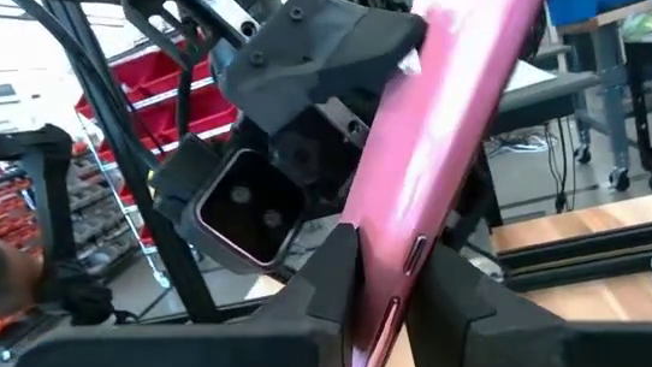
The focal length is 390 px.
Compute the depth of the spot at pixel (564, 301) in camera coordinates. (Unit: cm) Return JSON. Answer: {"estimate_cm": 43.2}
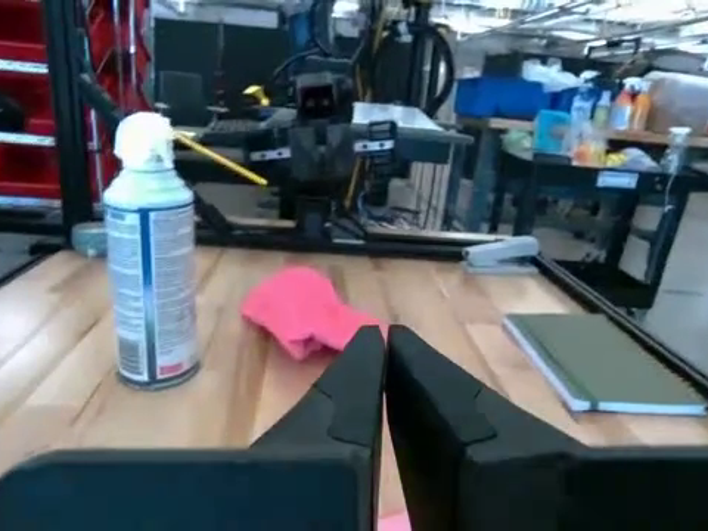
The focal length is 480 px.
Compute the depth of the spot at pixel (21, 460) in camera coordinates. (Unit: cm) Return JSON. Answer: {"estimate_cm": 30.7}
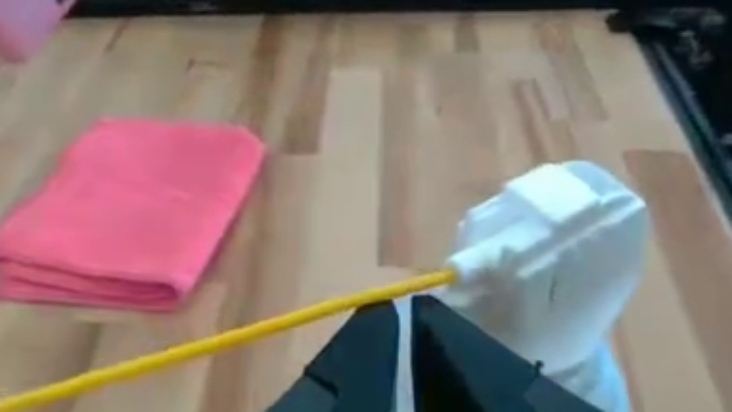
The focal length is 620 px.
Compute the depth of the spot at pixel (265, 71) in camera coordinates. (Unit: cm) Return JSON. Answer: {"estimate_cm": 55.0}
